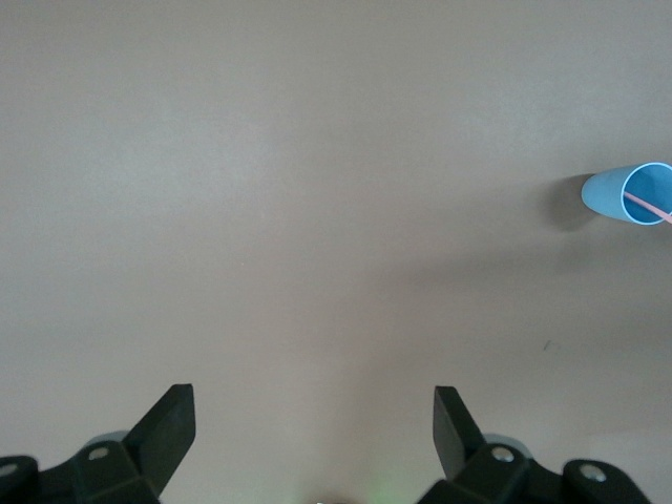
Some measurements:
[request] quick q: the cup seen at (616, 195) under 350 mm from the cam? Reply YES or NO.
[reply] NO
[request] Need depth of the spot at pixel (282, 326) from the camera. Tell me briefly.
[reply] Depth: 629 mm.
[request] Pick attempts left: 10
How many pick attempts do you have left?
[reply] I have 10 pick attempts left.
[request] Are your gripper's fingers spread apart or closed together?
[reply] My gripper's fingers are spread apart.
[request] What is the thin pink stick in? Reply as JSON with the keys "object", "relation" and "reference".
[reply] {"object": "thin pink stick", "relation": "in", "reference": "blue cup"}
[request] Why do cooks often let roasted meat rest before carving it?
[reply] Resting helps the meat keep more of its juices when it is cut.
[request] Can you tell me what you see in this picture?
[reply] I see a blue cup with a thin pink stick in it near the right edge of a plain, pale surface, with the two black fingers of my gripper at the bottom.
